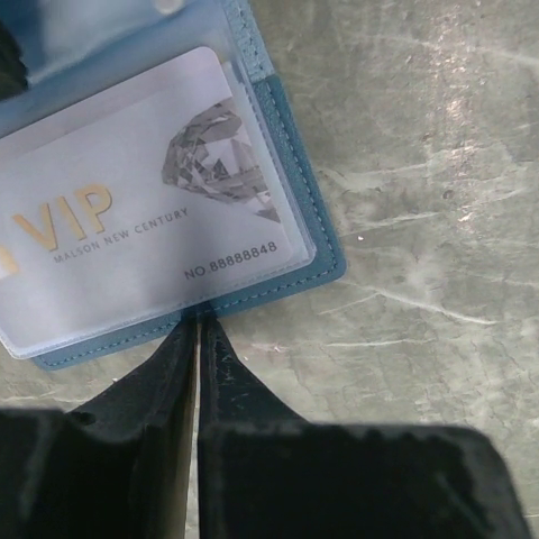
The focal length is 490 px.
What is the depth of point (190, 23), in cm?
10.0
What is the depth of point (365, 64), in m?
0.110
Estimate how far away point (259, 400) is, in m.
0.084
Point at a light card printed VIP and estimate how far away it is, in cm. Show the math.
Location: (107, 219)
Endpoints: (60, 112), (153, 316)
Span in the image = sqrt((153 - 60)^2 + (316 - 112)^2) = 224 px
Real span ≈ 5.7 cm
Distance from the camera = focal length * real span / span in the image = 490 * 5.7 / 224 = 12.5 cm
